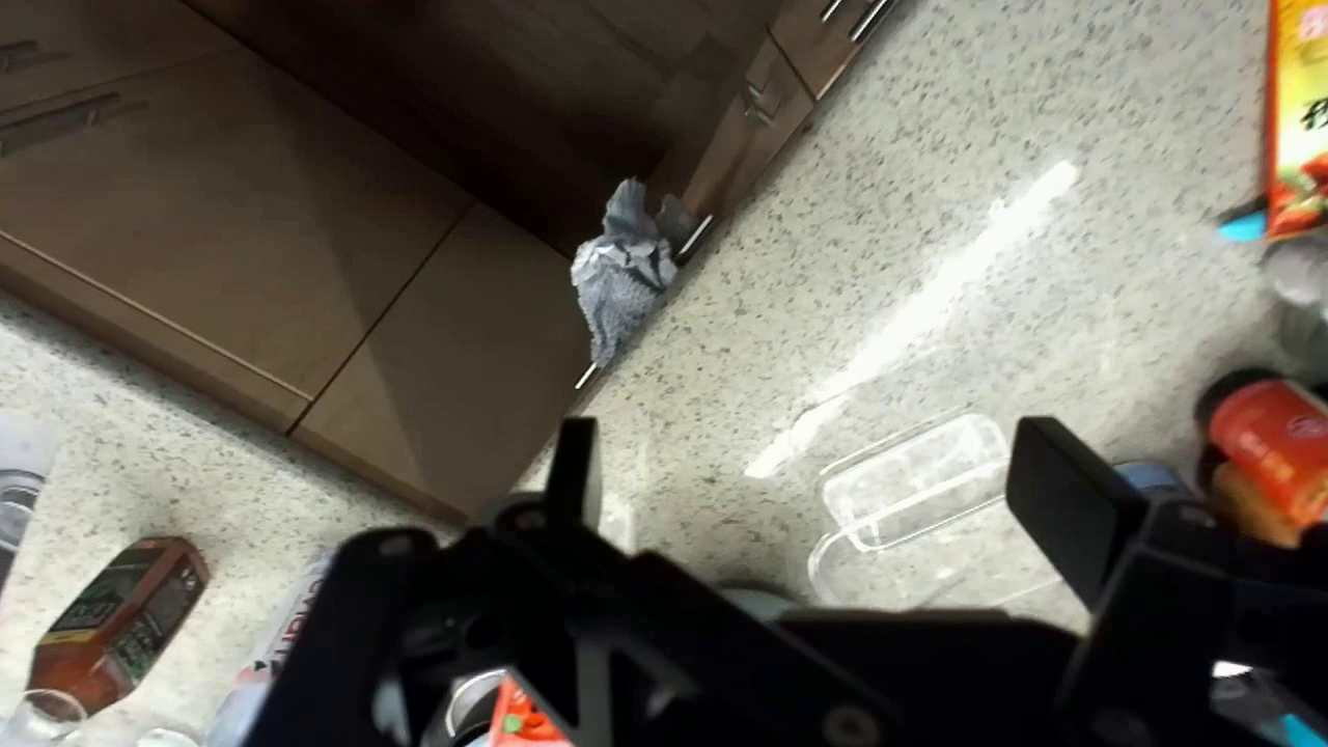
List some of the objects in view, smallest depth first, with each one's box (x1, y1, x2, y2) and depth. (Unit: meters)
orange packet: [1209, 379, 1328, 528], 0.532 m
brown sauce bottle: [28, 537, 209, 716], 0.551 m
gray cloth: [571, 179, 695, 368], 0.629 m
clear plastic container: [807, 413, 1087, 630], 0.647 m

